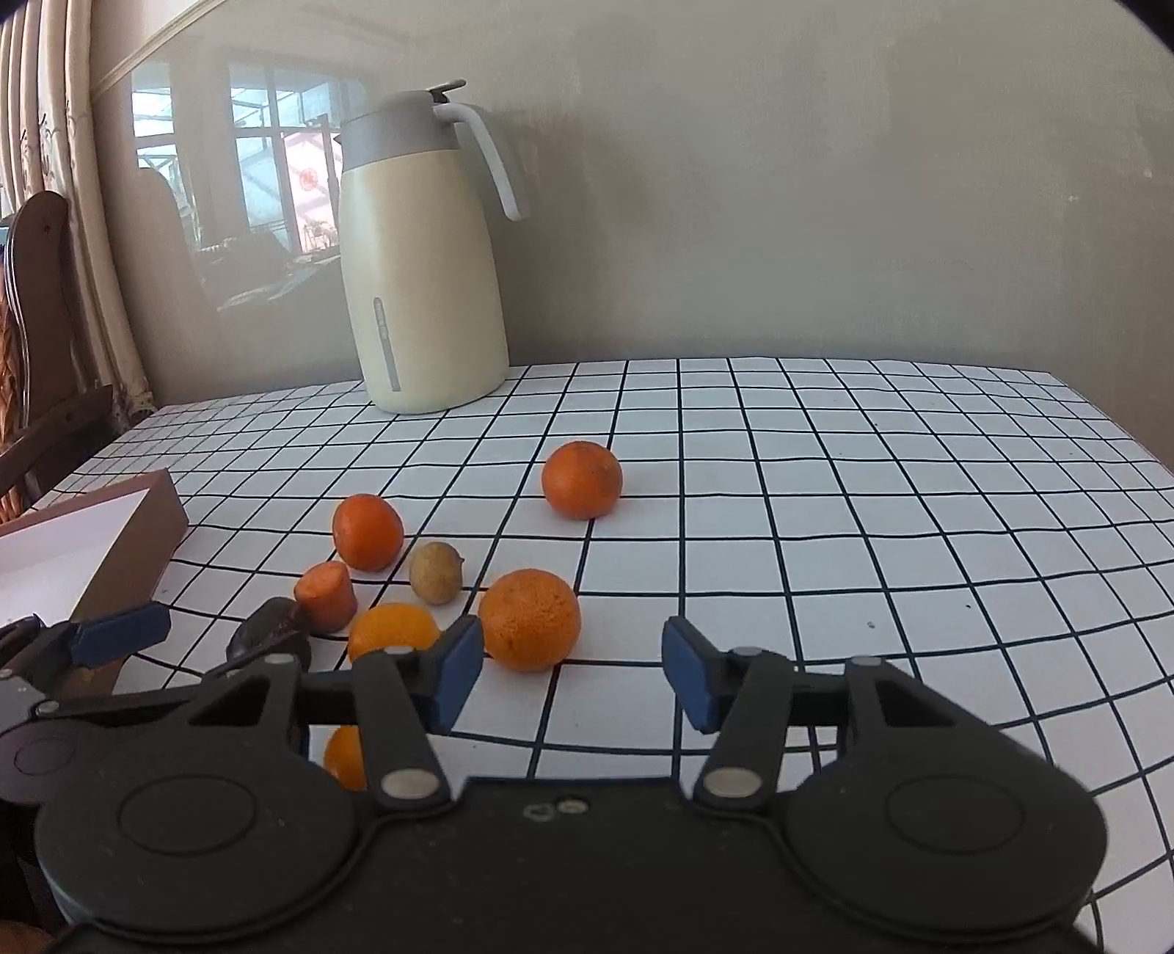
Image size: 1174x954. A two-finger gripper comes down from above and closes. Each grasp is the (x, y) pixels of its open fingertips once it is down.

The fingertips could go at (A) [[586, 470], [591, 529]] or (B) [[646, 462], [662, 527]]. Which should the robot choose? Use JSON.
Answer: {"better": "A", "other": "misses"}

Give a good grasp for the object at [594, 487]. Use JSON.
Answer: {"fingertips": [[525, 500], [642, 492]]}

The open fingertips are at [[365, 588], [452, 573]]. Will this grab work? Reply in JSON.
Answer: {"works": false, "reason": "finger_hits_object"}

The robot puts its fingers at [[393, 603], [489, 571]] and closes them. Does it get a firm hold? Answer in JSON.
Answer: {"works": true}

